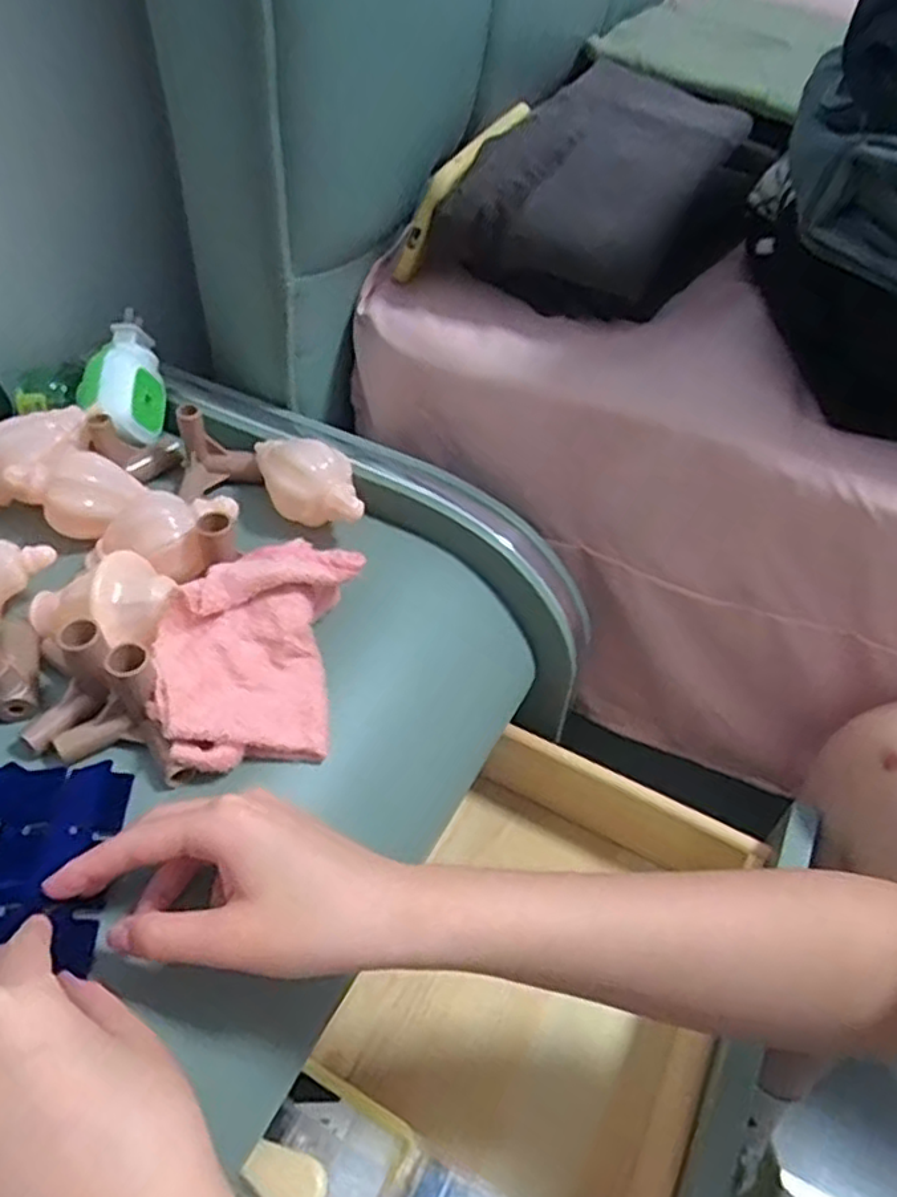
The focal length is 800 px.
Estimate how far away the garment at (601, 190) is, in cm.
52.7
